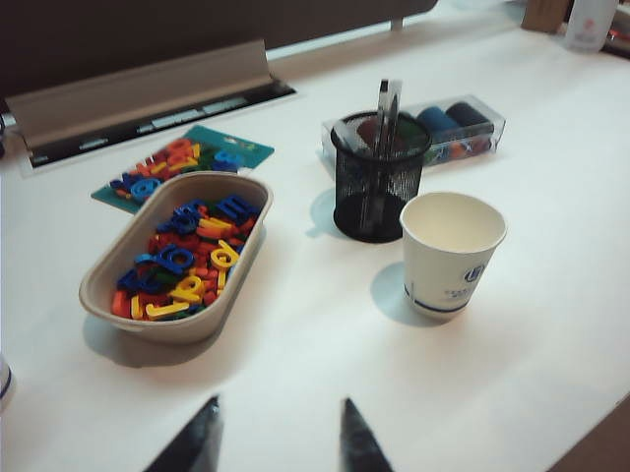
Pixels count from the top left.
<question>Along whichever side is longest, how long is the white paper cup (centimeters)?</question>
<answer>9 centimeters.</answer>
<question>Teleop here, how wide is the white paper cup so I can set the jaws (centimeters)?</question>
<answer>7 centimeters.</answer>
<question>Which is nearest the camera out of the white paper cup and the pen container?</question>
<answer>The white paper cup.</answer>
